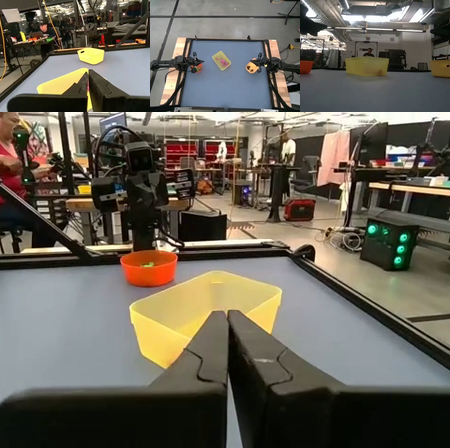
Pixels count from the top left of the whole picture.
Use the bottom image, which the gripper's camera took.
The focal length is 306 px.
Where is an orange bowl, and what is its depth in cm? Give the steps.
Pixel: (147, 272)
Edge pixels: (122, 267), (175, 267)
Apparent size = 175 − 122 = 53 px
Real size ≈ 10.6 cm
Distance = focal length × real size ÷ apparent size = 306 × 10.6 ÷ 53 = 61.2 cm
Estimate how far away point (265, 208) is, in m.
5.68
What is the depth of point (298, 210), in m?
5.25
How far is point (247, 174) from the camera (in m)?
5.58
